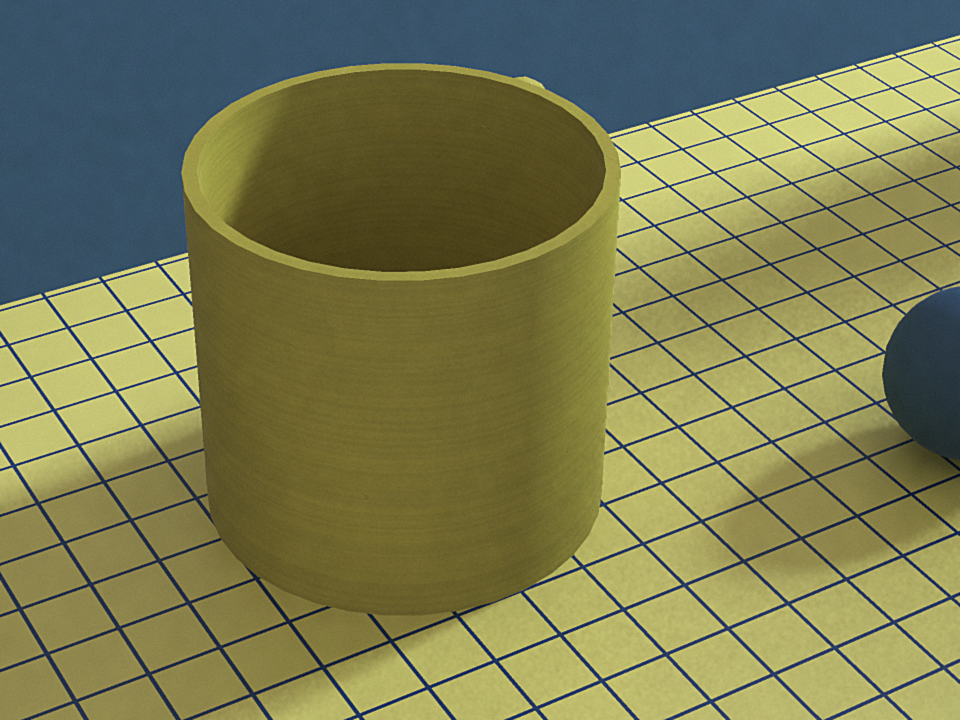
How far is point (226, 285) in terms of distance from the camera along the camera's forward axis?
15.54 inches

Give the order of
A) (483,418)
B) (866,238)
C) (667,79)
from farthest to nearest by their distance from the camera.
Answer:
(667,79) > (866,238) > (483,418)

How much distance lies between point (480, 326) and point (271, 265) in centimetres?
4.1

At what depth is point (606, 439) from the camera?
1.554 ft

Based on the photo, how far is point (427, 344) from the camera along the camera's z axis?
385 millimetres

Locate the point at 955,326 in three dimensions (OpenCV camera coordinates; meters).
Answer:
(0.104, -0.007, 0.447)

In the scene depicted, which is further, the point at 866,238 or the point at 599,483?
the point at 866,238

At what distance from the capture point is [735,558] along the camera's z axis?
44.0 cm

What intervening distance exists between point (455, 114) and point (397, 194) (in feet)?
0.082

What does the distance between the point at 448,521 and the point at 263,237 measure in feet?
0.275

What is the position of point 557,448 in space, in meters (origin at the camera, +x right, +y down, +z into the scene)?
(0.016, 0.018, 0.416)

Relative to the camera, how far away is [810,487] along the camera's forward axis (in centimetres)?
46.0

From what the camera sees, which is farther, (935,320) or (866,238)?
(866,238)

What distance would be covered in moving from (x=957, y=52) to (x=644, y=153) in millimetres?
122

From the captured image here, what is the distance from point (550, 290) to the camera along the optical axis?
39.1cm

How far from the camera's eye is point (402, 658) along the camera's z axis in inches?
16.26

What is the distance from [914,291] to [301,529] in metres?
0.192

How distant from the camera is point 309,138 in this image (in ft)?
1.472

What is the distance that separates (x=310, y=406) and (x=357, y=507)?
2.5 centimetres

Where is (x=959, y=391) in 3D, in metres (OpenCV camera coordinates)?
(0.104, 0.007, 0.445)

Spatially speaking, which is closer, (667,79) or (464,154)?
(464,154)

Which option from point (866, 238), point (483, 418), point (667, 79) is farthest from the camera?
point (667, 79)

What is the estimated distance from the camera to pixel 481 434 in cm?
40.1
